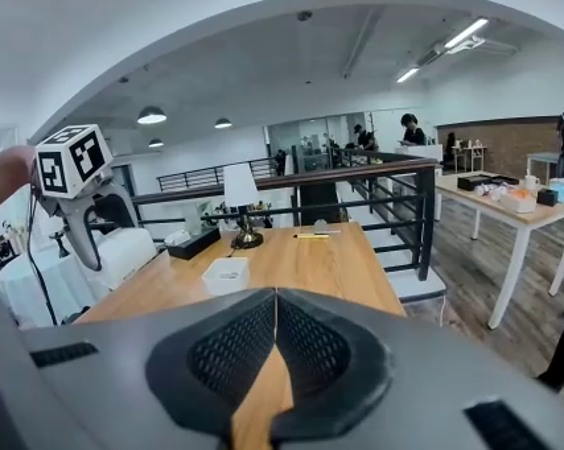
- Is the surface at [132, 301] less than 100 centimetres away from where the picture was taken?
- yes
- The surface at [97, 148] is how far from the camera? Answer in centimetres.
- I'd estimate 19.7 centimetres.
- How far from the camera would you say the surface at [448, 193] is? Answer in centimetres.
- It's about 122.5 centimetres away.
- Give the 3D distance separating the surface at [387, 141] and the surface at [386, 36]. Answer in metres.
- My estimate is 2.945 metres.
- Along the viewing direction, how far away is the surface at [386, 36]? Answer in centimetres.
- It's roughly 270.8 centimetres from the lens.
